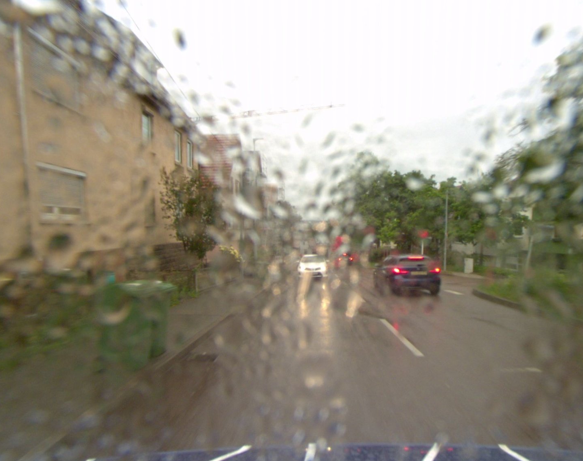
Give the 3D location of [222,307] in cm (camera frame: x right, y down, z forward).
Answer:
(-193, 222, 1058)

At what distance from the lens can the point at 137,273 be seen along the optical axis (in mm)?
12948

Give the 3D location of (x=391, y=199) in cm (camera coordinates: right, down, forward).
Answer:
(1231, -372, 4473)

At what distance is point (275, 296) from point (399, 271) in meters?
5.05

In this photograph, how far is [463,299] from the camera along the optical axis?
11764mm

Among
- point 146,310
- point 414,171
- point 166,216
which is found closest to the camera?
point 146,310

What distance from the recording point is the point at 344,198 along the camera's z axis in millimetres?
44571

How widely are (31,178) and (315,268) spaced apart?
14.5 metres

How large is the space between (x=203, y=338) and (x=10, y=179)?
508 centimetres

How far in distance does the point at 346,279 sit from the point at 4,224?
15.5 meters

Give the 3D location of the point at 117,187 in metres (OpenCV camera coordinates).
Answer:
(-5.33, -1.28, 12.01)

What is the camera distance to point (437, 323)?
791cm

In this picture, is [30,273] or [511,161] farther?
[511,161]

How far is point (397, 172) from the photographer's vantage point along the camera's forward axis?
44810 mm

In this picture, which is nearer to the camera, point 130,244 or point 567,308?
point 567,308

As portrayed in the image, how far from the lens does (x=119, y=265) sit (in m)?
11.9

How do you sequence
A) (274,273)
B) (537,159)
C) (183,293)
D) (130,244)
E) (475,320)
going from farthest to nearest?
(274,273), (130,244), (183,293), (537,159), (475,320)

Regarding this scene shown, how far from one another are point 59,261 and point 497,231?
2747cm

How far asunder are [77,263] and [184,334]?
14.4 feet

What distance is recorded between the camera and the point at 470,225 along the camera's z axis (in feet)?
94.6

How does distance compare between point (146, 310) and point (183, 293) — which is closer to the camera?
point (146, 310)

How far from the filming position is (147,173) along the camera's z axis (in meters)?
14.1

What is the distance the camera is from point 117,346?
4.47m
